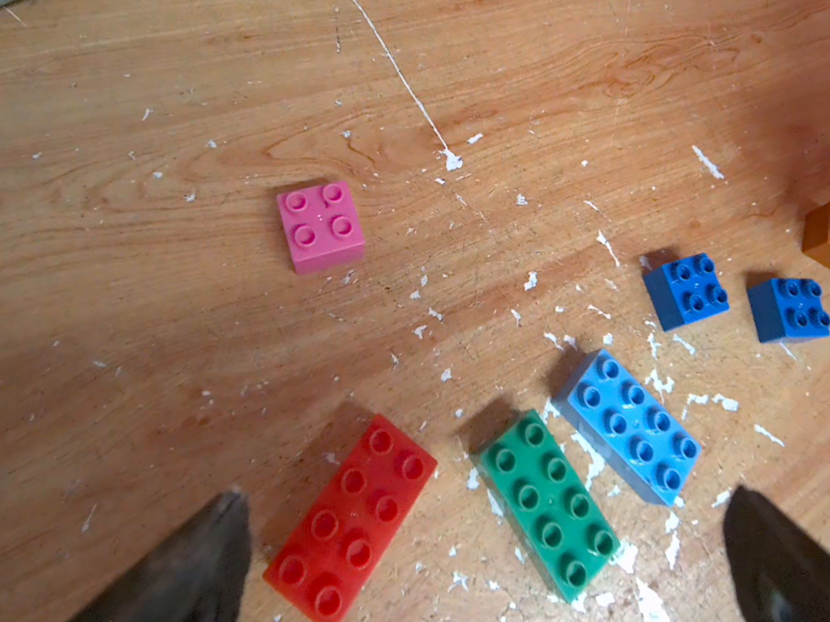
- How far is the light blue brick near (631, 424) beyond where the jaws currently end, along the gripper axis?
- ~10.2 centimeters
- How far is the red brick near (351, 519) beyond where the jaws currently end, along the gripper axis?
- ~5.5 centimeters
- How far is the pink brick near (321, 225) beyond where the jaws currently end, along the gripper axis?
- ~13.5 centimeters
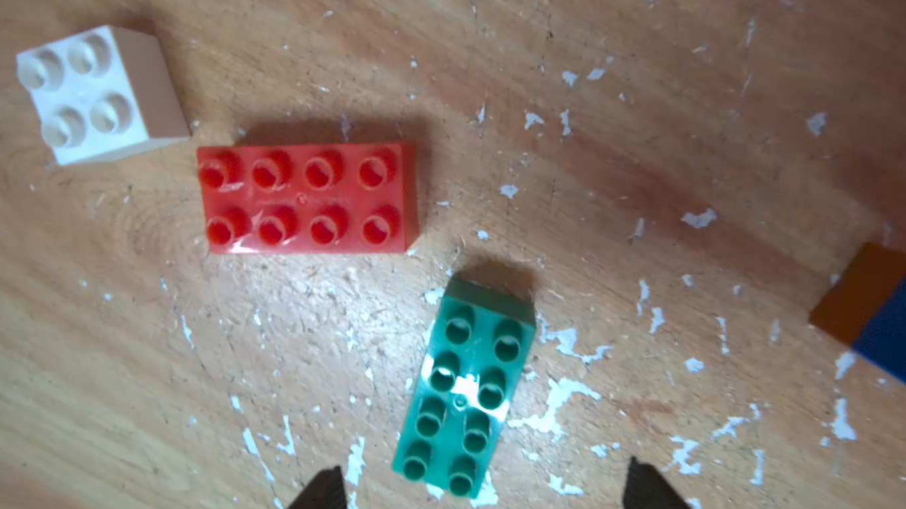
- How far is the white brick near (98, 92) beyond where the jaws currently end, along the gripper axis?
- ~7.4 centimeters
- How far is the red brick near (309, 201) beyond where the jaws currently end, along the gripper axis?
- ~6.4 centimeters
- How far is the green brick near (467, 394) beyond where the jaws currently end, along the gripper axis?
- ~4.7 centimeters
